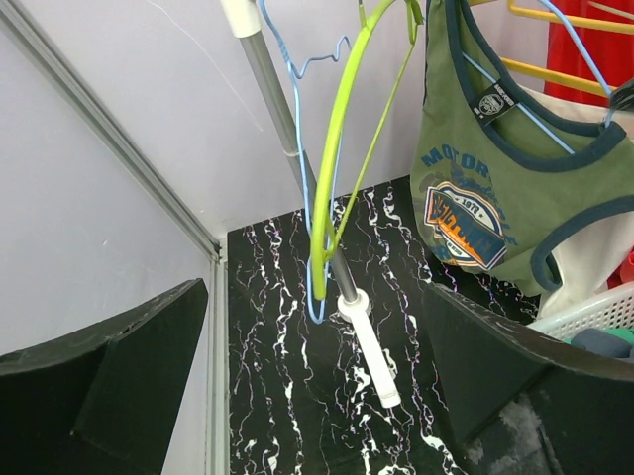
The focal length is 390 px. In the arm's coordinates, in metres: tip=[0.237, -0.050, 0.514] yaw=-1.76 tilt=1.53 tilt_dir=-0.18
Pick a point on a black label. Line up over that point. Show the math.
Black label: pixel (496, 101)
Spot straight below the gripper: (416, 468)
Gap right in the image ≈ 0.163 m
Gap up in the image ≈ 0.321 m
Image right, in the arm's axes = (cos(yaw), sin(yaw)) = (cos(-1.76), sin(-1.76)) = (-0.188, -0.982)
Image up, in the arm's axes = (-sin(yaw), cos(yaw)) = (0.982, -0.188)
Move = gap right × image right + gap up × image up = 0.163 × (-0.188, -0.982) + 0.321 × (0.982, -0.188) = (0.285, -0.220) m
Target = tip + move = (0.237, -0.050) + (0.285, -0.220) = (0.522, -0.270) m
Distance to move = √(0.285² + (-0.220)²) = 0.360 m
Already lined up (within 0.02 m)? 0.360 ≥ 0.02, so no
